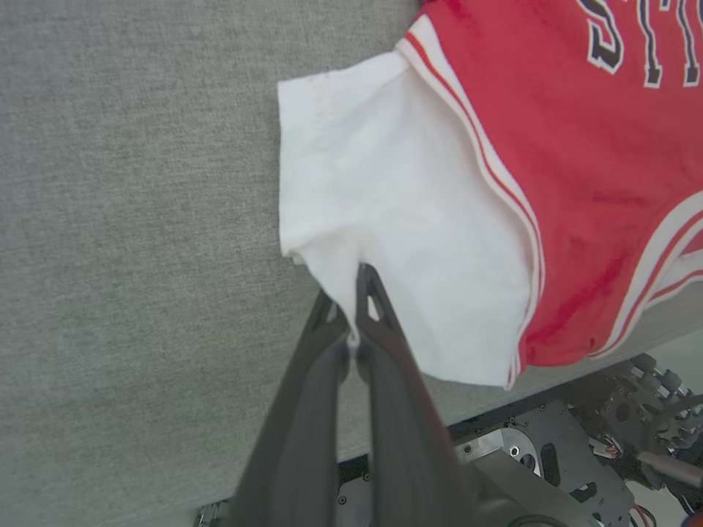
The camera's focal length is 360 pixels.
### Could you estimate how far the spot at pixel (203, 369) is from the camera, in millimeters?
I'd say 134 mm.

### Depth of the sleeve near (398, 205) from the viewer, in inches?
The sleeve near (398, 205) sits about 5.5 in away.

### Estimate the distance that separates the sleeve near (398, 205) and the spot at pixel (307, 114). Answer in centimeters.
Close to 4.8 cm.

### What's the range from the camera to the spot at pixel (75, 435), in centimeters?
Roughly 12.3 cm from the viewpoint.

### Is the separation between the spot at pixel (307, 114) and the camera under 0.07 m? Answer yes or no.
No

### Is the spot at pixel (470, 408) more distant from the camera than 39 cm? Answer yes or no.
No

